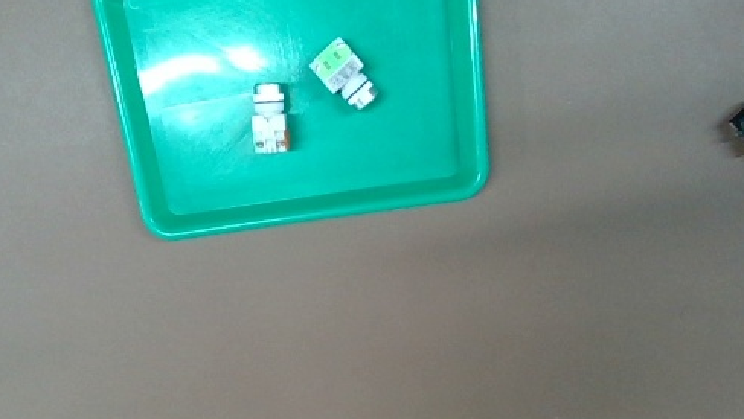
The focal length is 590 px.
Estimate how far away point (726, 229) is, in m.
0.58
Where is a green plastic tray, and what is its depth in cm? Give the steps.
Location: (202, 25)
Edges: (117, 97), (479, 48)
Apparent size = √((479 − 117)² + (97 − 48)²) = 365 px
Actual size ≈ 33.4 cm
Depth = focal length × actual size ÷ apparent size = 590 × 33.4 ÷ 365 = 54.0 cm
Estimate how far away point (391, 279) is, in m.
0.61
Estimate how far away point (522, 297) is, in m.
0.61
